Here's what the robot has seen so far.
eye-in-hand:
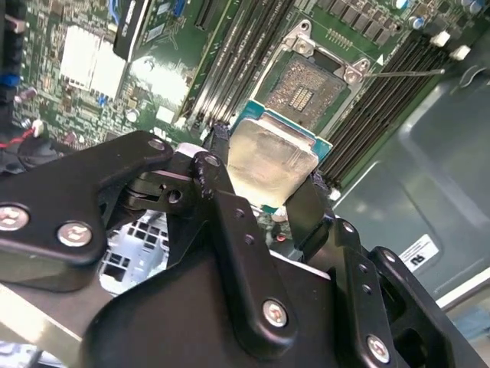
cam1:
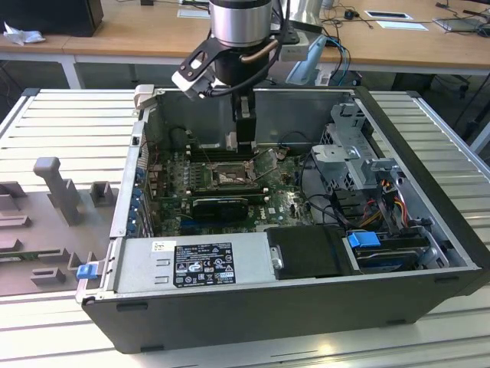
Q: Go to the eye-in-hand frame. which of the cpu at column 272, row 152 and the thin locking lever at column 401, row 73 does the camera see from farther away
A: the thin locking lever
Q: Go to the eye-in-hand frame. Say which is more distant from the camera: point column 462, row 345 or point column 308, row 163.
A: point column 308, row 163
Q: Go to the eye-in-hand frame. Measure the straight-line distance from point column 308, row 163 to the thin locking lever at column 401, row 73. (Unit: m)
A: 0.153 m
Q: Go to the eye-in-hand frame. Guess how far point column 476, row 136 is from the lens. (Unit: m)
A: 0.199 m
